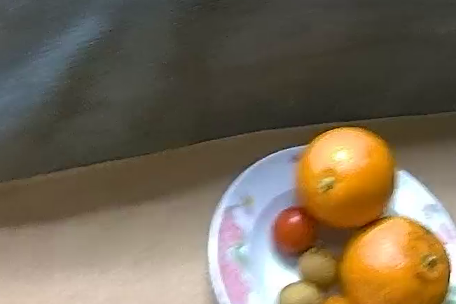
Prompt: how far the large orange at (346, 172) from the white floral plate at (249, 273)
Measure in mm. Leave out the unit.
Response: 84

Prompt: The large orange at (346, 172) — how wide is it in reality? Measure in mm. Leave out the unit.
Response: 60

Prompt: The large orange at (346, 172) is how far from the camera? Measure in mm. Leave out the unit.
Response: 243

